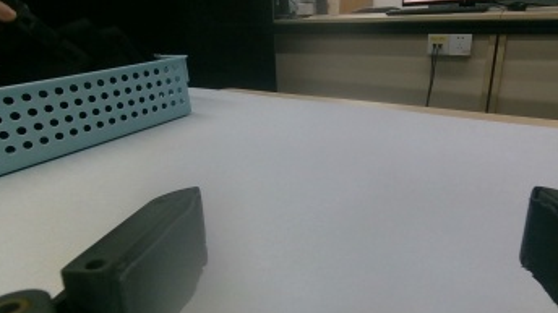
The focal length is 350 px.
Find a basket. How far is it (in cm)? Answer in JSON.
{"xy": [88, 115], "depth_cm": 40.8}
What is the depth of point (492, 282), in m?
0.197
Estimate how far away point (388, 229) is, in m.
0.247
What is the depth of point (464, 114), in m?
0.528
